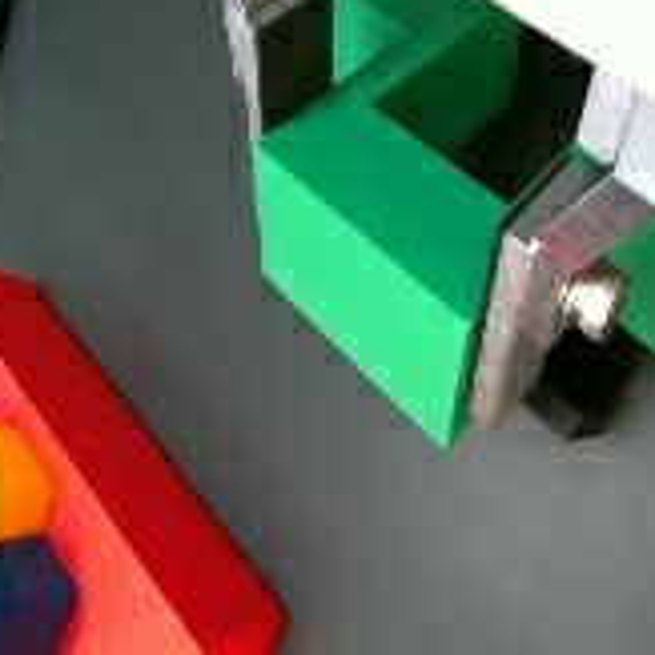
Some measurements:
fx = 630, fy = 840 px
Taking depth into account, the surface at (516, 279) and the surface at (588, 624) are 13.0 cm apart.
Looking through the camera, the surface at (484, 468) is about 22.4 cm away.
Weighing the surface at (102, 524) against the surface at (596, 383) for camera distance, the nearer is the surface at (596, 383).
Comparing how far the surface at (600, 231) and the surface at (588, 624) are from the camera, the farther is the surface at (588, 624).
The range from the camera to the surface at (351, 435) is 25.5 cm.
